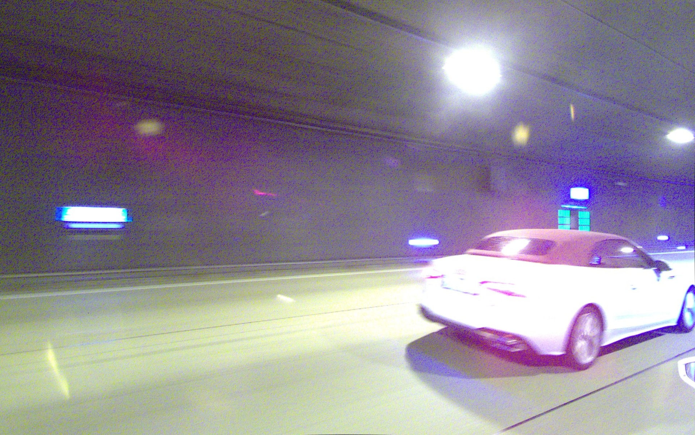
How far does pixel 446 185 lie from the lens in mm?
14247

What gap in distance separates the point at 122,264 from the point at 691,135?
68.5 ft

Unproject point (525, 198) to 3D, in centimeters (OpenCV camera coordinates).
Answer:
(823, -100, 1675)

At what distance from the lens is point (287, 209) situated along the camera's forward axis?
35.6ft

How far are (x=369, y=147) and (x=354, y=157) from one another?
72 cm

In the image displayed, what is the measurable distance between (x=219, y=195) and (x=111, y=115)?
10.00 ft

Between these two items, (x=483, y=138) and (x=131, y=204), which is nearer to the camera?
(x=131, y=204)

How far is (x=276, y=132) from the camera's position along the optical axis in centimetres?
1072

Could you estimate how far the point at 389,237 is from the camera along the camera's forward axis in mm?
12736

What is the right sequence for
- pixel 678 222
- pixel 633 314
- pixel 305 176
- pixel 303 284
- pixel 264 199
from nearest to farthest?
pixel 633 314
pixel 303 284
pixel 264 199
pixel 305 176
pixel 678 222

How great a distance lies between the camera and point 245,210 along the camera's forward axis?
33.5ft

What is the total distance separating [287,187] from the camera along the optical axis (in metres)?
10.9

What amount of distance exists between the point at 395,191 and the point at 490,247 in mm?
9491

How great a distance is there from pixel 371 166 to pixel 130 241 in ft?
24.8

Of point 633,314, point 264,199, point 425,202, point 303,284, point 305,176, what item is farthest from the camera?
point 425,202

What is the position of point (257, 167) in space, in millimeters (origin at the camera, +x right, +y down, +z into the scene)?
(-2697, -1465, 10376)

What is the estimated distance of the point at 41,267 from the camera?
7.90 meters

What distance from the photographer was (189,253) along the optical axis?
9.42 metres

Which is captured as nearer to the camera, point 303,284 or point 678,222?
point 303,284

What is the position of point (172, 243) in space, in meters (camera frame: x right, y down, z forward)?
(-4.57, 0.57, 9.17)

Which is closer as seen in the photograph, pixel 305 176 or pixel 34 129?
pixel 34 129

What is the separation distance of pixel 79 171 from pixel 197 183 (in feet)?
8.39

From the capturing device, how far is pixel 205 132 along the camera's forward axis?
31.6ft
